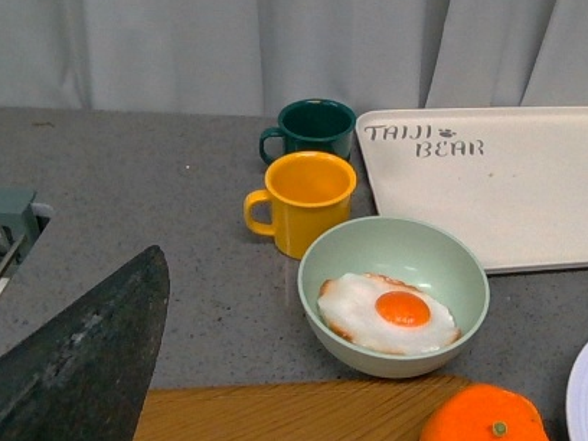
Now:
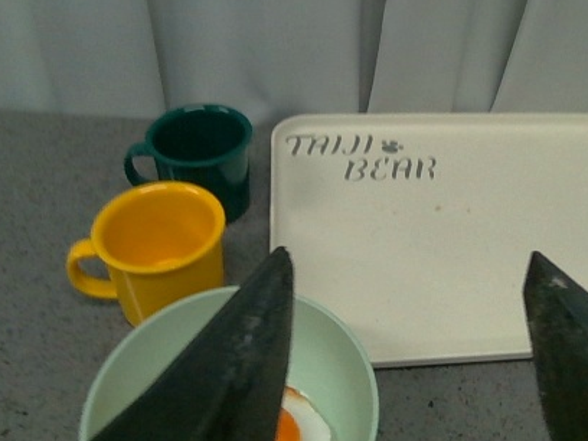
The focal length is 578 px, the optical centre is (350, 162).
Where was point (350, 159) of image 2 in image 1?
[417, 142]
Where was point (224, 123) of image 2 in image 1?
[334, 112]
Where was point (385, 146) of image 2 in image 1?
[442, 132]
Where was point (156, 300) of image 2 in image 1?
[310, 231]
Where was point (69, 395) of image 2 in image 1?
[257, 296]
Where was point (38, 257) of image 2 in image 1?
[201, 213]
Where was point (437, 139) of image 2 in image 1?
[482, 126]
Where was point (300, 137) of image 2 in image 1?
[375, 127]
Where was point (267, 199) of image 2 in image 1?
[360, 171]
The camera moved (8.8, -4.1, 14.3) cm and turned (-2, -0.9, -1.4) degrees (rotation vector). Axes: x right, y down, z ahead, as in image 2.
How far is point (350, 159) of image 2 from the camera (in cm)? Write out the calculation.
In image 1: (417, 142)
Lens distortion: small
With the camera's turn undone = (417, 142) rotated by (2, 0.9, 1.4) degrees = (427, 123)
Shift in x = 427 - 350 = 77 px
Pixels from centre = 427 - 350 = 77 px
Depth = (focal length * move right - pixels from centre * move ahead) / shift = (578 * 8.8 - 77 * 14.3) / 77 = (5086.4 - 1101.1) / 77 = 3985.3 / 77 = 51.8 cm
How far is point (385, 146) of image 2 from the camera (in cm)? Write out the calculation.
In image 1: (442, 132)
Lens distortion: small
With the camera's turn undone = (442, 132) rotated by (2, 0.9, 1.4) degrees = (453, 114)
Shift in x = 453 - 385 = 68 px
Pixels from centre = 453 - 350 = 103 px
Depth = (focal length * move right - pixels from centre * move ahead) / shift = (578 * 8.8 - 103 * 14.3) / 68 = (5086.4 - 1472.9) / 68 = 3613.5 / 68 = 53.1 cm
